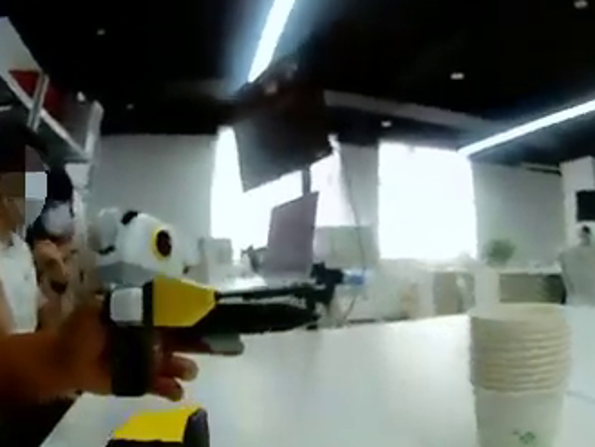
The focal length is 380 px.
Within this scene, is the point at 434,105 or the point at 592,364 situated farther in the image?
the point at 434,105

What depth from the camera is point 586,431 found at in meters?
0.237

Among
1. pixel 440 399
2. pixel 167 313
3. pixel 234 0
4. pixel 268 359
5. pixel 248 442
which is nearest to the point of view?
pixel 167 313

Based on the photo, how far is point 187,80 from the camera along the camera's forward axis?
3.902 metres

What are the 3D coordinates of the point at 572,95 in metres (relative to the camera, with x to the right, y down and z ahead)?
(3.064, -1.588, 3.438)

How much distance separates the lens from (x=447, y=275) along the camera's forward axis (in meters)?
4.709

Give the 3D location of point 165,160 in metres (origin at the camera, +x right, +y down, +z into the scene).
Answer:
(-1.820, -0.842, 4.949)

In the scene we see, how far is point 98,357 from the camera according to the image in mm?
277

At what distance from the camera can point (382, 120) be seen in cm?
494.7

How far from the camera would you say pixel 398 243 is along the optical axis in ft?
17.954

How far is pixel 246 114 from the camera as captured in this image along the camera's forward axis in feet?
4.279

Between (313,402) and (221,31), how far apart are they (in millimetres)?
3327

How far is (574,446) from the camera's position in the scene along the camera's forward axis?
0.722ft

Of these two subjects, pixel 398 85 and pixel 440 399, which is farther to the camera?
pixel 398 85

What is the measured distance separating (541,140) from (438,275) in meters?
2.891

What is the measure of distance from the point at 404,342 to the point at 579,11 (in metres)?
2.966

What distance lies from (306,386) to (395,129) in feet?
17.558

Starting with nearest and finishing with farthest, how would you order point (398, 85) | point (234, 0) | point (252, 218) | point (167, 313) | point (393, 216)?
point (167, 313) → point (234, 0) → point (398, 85) → point (252, 218) → point (393, 216)

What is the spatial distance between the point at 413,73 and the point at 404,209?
7.700 feet

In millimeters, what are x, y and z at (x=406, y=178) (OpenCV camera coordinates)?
(1632, -700, 5650)

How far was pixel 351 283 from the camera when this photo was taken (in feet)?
8.191

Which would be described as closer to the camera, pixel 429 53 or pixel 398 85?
pixel 429 53

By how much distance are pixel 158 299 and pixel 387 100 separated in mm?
4683
